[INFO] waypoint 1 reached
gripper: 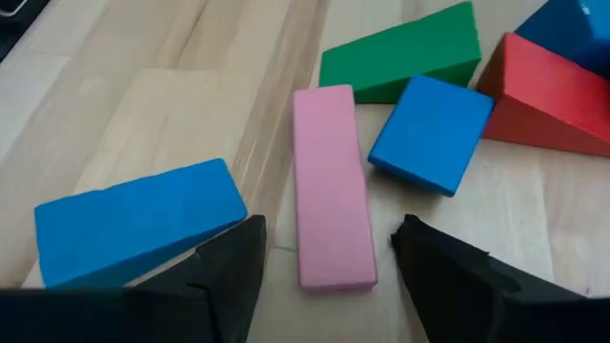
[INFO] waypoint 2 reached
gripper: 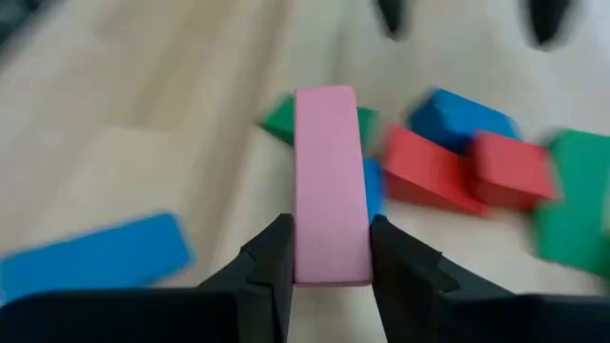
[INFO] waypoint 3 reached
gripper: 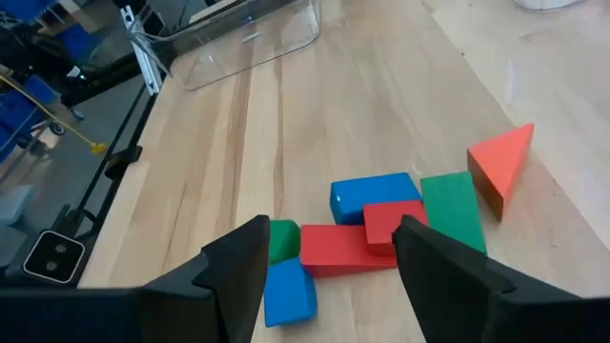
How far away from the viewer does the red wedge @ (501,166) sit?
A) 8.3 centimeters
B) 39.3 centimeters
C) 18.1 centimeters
C)
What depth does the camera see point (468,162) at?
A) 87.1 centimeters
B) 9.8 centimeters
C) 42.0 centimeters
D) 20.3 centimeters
D)
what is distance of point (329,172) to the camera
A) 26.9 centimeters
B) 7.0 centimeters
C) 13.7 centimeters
A)
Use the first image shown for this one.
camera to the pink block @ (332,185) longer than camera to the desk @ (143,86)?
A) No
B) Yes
A)
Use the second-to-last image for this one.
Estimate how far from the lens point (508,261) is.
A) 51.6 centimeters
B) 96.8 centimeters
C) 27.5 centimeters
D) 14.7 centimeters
D)
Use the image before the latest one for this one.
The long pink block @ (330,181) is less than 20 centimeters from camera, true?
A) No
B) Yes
B)
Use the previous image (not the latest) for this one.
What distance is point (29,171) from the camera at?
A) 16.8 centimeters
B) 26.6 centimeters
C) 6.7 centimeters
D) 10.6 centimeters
A)
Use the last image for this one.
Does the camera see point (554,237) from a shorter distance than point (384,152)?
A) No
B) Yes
B)
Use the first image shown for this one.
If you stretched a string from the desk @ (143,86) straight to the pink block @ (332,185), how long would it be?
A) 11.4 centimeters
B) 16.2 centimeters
A)
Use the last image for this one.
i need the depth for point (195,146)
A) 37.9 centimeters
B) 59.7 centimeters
A)
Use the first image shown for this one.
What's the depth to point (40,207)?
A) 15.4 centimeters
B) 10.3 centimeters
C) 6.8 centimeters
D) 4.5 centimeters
B)
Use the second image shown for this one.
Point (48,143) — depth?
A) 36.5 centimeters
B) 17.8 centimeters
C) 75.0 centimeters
B)
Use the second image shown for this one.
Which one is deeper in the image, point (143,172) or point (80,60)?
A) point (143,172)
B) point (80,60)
B)
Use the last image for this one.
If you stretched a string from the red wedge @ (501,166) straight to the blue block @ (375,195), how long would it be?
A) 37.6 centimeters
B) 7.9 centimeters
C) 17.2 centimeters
B)
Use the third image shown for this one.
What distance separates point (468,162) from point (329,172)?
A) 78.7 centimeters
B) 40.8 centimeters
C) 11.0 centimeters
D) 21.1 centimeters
C)
